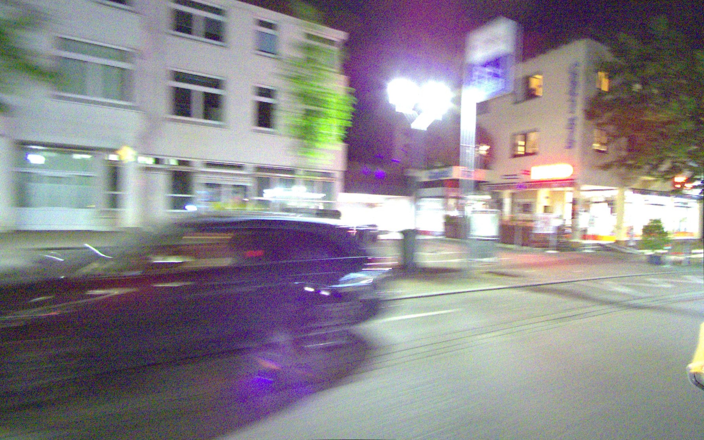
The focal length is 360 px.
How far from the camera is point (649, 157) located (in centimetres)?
1655

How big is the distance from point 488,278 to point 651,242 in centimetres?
923

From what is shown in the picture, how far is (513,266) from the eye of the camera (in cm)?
1064

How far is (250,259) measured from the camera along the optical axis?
369 centimetres

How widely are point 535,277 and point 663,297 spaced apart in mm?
2417

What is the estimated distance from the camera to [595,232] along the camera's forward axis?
21.2m

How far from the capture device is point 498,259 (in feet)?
39.3

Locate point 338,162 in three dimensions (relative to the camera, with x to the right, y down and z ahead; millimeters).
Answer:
(-954, -3324, 20926)

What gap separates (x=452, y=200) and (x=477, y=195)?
2.20m

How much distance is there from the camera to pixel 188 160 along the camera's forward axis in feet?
57.7

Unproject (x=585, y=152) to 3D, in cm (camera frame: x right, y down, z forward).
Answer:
(1160, -338, 1815)

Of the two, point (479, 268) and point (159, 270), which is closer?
point (159, 270)

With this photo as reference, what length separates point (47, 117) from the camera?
13608mm

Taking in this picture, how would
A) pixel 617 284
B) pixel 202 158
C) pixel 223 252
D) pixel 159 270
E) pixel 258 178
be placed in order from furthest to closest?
pixel 258 178 > pixel 202 158 > pixel 617 284 > pixel 223 252 > pixel 159 270

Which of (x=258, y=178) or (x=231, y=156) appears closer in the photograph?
(x=231, y=156)

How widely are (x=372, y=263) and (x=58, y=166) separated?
54.4ft

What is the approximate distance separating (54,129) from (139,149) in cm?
298

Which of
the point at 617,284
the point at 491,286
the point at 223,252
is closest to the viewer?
the point at 223,252

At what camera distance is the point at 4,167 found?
43.2ft

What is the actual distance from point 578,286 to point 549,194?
57.2 feet

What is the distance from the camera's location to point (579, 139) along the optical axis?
1781 centimetres

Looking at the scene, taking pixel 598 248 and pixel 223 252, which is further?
pixel 598 248

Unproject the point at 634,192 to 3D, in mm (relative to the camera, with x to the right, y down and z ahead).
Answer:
(16156, -1668, 20838)
